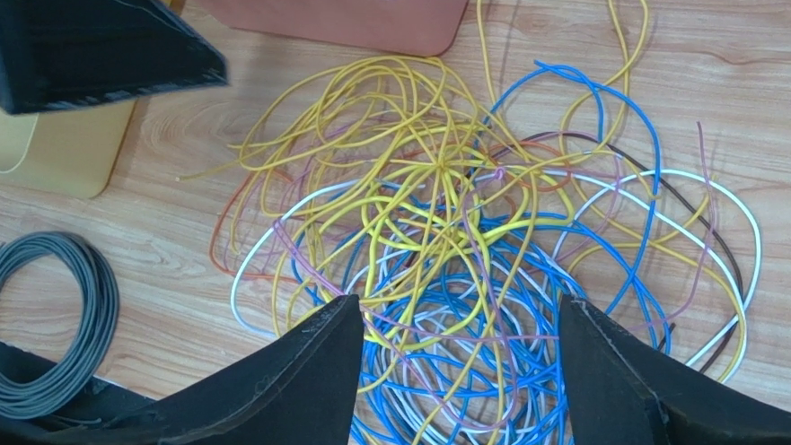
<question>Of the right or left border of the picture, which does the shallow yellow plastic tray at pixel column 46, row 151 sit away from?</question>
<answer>right</answer>
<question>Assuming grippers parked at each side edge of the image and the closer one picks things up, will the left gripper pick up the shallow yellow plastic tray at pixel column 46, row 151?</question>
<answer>yes</answer>
